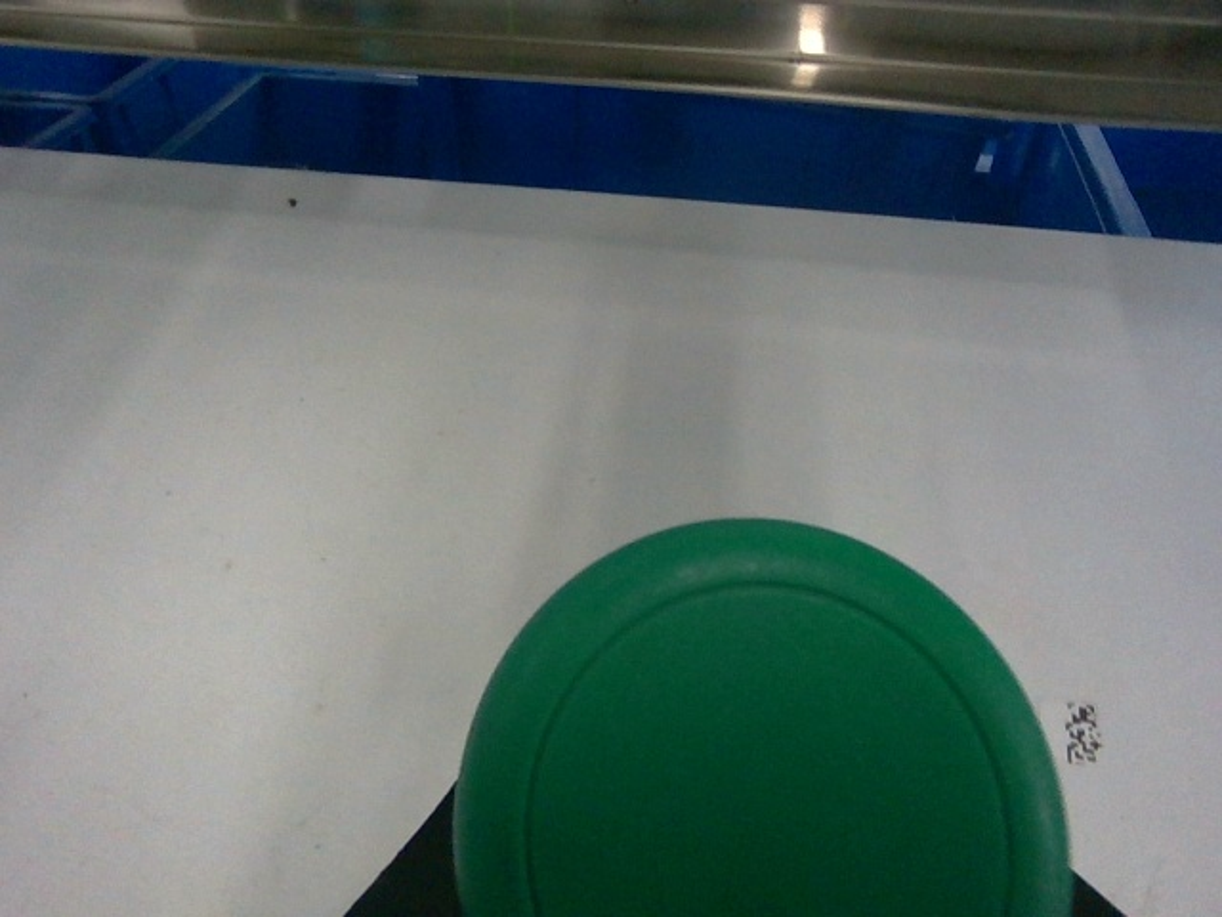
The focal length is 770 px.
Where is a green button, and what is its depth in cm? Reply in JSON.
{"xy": [764, 747], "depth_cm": 6.5}
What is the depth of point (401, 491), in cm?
28.5
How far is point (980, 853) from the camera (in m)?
0.06
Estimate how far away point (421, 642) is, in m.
0.25
